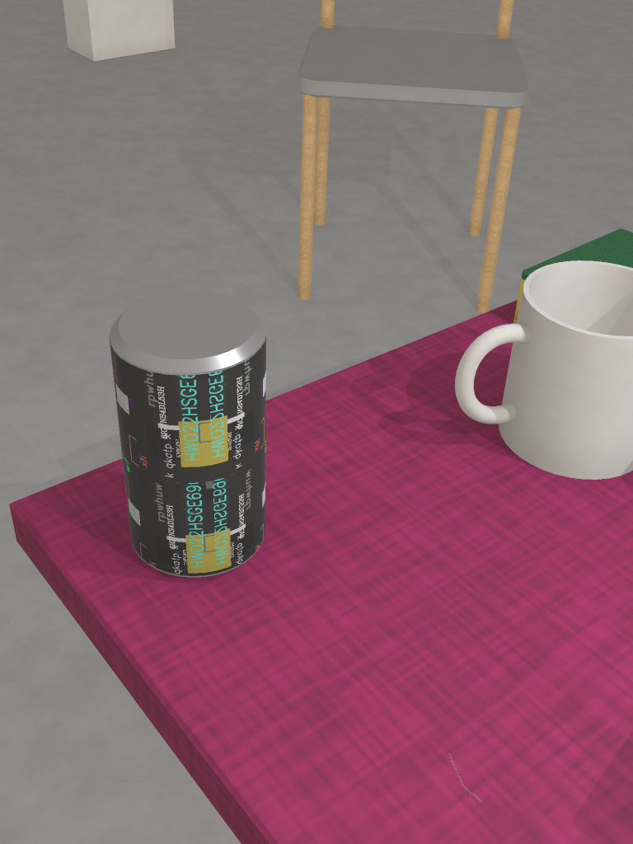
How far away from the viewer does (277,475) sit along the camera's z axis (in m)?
0.516

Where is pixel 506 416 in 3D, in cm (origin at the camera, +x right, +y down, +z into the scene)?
(10.5, -0.3, 52.9)

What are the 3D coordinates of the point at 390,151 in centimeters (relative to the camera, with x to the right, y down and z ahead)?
(21.4, -78.5, 277.3)

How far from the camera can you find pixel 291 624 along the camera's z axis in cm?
43.1

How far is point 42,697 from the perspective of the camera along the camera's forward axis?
1193 mm

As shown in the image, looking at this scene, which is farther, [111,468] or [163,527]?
[111,468]

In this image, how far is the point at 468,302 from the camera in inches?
80.87

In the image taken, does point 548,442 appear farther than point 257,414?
Yes

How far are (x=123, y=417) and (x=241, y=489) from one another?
6.1 centimetres

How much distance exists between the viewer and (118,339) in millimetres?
394

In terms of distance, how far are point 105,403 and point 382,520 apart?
4.226ft

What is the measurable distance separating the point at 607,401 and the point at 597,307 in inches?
3.24

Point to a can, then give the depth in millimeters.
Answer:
(192, 429), 397 millimeters

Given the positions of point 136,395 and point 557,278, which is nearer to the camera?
point 136,395

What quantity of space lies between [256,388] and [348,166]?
2.370m

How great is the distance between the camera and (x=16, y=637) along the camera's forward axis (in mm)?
1269

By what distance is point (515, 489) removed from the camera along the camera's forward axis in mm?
514

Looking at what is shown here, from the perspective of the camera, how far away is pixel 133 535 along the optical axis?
1.494ft
